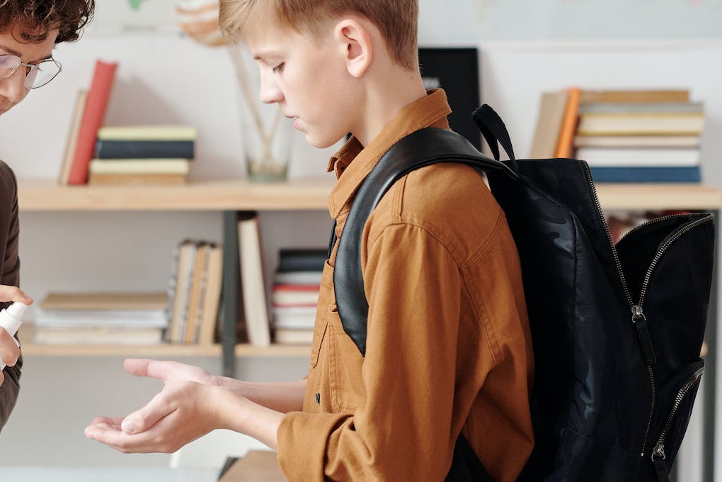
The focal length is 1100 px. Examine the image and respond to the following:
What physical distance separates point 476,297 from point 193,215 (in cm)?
184

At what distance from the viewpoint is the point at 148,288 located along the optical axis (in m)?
2.82

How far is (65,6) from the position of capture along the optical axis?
4.36 feet

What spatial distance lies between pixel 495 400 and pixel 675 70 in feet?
6.36

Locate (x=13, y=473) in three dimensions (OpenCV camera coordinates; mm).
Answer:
(-711, 476, 2215)

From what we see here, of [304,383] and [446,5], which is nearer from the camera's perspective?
[304,383]

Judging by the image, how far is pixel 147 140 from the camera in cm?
255

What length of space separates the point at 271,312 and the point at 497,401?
5.16 feet

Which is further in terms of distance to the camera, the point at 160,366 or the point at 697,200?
the point at 697,200

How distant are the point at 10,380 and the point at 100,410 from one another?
137 centimetres

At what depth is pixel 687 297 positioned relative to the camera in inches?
44.7

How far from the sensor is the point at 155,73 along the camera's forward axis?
2719 mm

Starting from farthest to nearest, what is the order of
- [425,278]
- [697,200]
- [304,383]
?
[697,200] → [304,383] → [425,278]

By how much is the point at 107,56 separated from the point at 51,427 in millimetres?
975

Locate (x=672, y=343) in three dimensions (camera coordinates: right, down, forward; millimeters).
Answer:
(307, 100, 1135)

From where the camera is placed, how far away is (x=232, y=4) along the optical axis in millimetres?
1157

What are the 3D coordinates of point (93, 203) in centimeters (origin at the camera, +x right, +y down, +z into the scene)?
(-61, -9, 247)

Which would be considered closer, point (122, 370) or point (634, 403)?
point (634, 403)

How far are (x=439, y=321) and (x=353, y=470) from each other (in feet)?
0.54

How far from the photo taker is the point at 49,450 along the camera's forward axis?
284cm

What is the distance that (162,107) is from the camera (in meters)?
2.73

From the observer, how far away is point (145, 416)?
1138 mm

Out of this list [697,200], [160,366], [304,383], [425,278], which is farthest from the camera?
[697,200]
